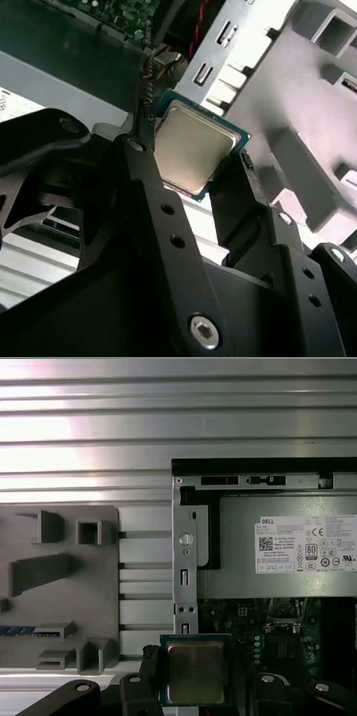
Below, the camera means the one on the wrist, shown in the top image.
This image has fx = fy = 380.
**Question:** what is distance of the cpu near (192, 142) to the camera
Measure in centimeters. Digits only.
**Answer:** 14.5

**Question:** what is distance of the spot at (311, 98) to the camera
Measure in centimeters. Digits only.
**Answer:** 37.6

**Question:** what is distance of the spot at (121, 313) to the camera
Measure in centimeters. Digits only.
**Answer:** 6.7

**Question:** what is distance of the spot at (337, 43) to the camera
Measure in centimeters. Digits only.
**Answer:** 31.6

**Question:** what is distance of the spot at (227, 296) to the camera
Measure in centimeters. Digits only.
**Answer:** 8.3

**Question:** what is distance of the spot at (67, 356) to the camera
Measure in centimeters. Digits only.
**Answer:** 5.6

